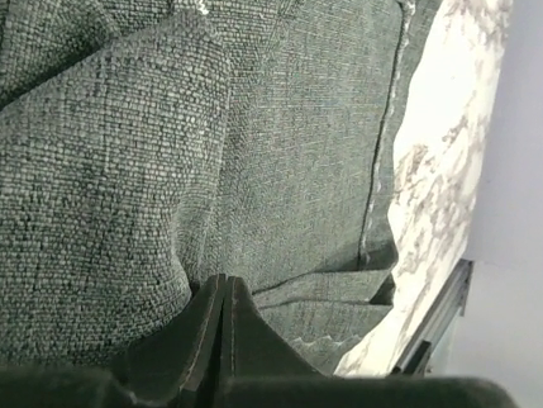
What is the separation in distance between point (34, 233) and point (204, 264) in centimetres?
7.7

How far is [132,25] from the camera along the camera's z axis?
11.8 cm

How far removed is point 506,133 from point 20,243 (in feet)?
2.200

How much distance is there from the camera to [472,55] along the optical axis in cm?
45.4

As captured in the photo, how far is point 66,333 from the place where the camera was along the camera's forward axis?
0.094 m

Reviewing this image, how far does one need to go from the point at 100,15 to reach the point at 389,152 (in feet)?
0.695

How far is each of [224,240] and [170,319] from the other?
0.067 meters

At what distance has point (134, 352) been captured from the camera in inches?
3.38

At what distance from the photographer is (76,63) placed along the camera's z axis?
0.095m

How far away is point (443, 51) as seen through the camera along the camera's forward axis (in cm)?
36.6

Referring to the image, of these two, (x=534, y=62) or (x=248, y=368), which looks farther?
(x=534, y=62)

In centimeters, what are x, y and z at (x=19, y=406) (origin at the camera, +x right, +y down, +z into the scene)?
(-1.7, 1.3, 3.1)

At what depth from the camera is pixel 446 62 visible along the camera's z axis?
1.250 feet

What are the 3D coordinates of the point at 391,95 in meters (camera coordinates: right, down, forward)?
(0.064, -0.058, 0.271)

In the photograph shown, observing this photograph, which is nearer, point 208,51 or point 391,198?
point 208,51

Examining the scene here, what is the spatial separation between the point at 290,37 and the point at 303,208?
0.237 feet

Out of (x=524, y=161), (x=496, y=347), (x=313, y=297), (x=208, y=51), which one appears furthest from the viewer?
(x=496, y=347)

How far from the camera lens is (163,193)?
99 mm

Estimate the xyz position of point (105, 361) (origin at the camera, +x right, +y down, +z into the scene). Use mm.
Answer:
(-34, 32, 99)

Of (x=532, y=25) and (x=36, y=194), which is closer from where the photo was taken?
(x=36, y=194)

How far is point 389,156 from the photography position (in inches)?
11.54

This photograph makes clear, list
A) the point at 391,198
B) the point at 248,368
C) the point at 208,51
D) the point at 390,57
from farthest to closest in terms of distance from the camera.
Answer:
the point at 391,198 > the point at 390,57 > the point at 208,51 > the point at 248,368

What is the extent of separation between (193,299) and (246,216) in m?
0.064
